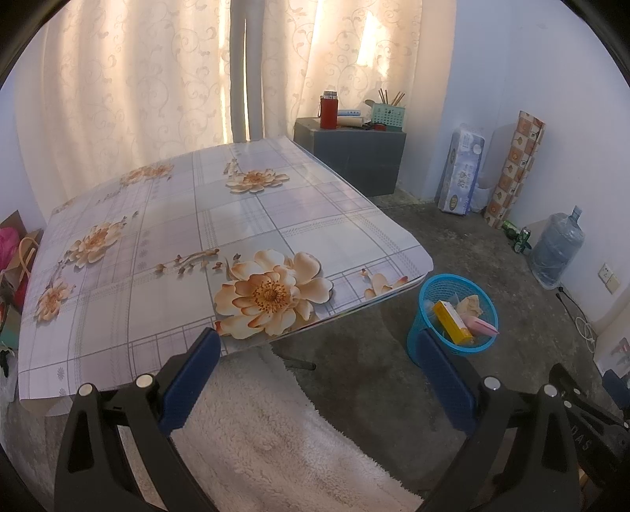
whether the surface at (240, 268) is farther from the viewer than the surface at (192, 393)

Yes

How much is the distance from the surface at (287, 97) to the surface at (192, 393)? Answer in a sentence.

My estimate is 1233 mm.

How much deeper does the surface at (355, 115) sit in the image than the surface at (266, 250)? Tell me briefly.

About 784 mm further away.

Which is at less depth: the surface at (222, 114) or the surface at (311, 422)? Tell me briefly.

The surface at (311, 422), I think.

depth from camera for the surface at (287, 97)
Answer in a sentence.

The depth is 958 mm.

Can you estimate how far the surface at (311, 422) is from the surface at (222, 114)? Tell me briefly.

Close to 1234 mm.

